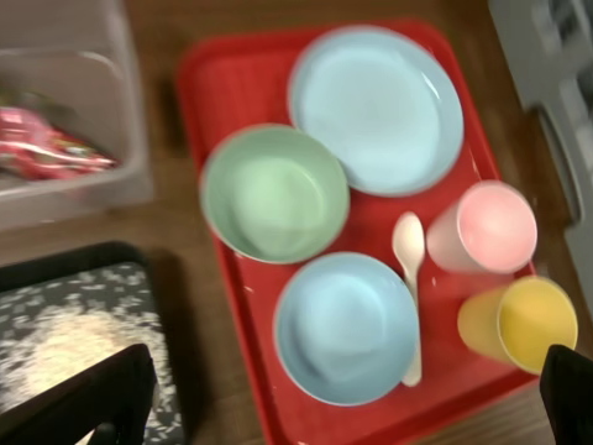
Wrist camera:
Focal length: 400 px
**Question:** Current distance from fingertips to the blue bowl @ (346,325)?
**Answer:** 27.6 cm

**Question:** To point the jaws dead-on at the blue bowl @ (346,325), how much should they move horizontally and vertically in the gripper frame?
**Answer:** 0.5 cm to the left, 17.1 cm down

